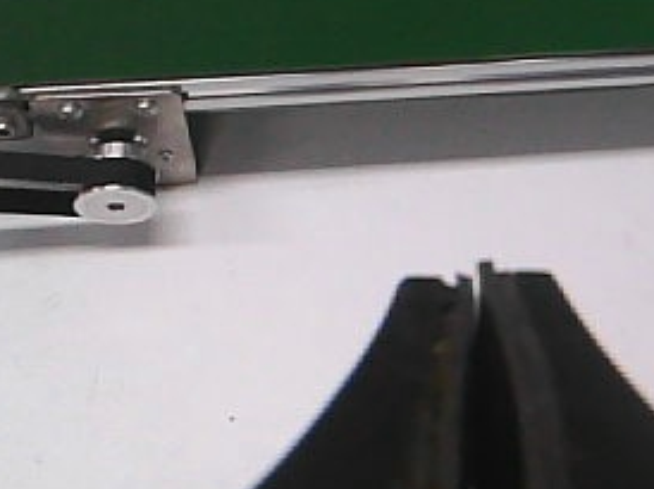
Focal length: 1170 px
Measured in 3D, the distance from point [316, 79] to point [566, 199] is 11.6 cm.
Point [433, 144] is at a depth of 46.0 cm.
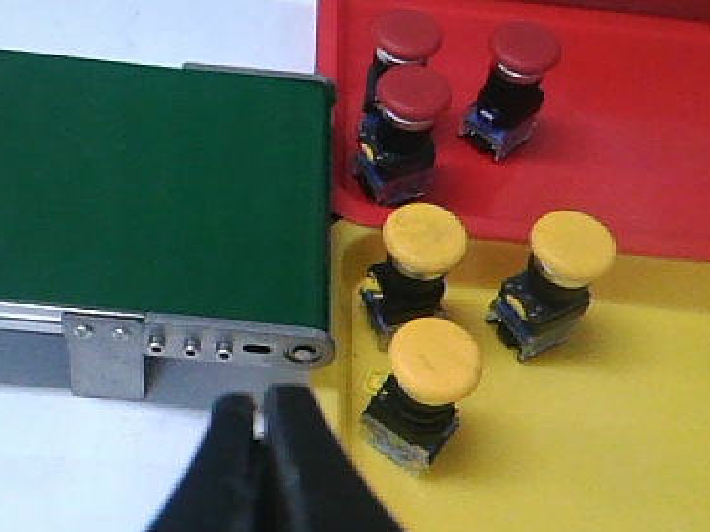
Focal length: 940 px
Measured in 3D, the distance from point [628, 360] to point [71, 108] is 30.5 cm.
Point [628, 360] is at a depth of 49.8 cm.
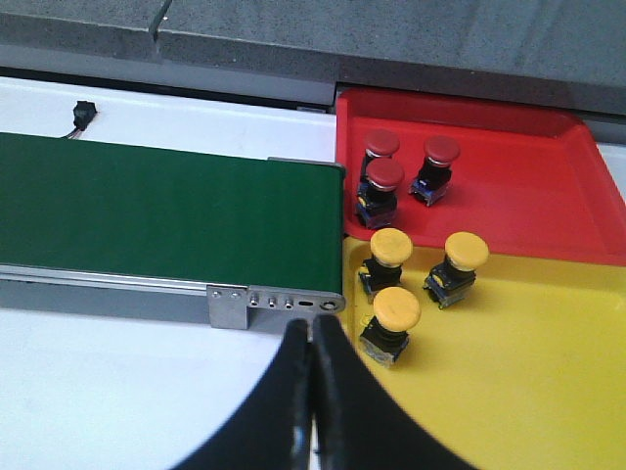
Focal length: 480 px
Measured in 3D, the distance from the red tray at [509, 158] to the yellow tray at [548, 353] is 27.1 cm.
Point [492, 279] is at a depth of 49.9 cm.
